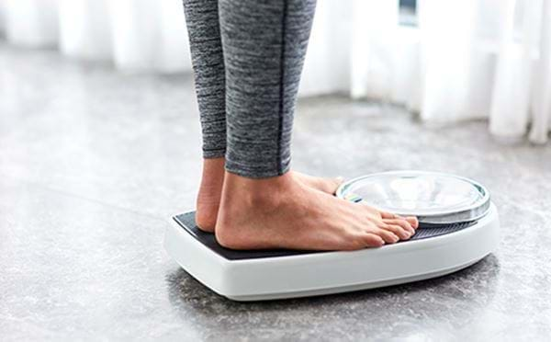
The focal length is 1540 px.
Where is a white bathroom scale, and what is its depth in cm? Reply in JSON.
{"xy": [354, 270], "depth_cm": 184.3}
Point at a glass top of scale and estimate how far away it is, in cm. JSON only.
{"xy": [421, 195], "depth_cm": 199.3}
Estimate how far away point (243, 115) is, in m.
1.781
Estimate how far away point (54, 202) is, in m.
2.200
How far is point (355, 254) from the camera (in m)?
1.838
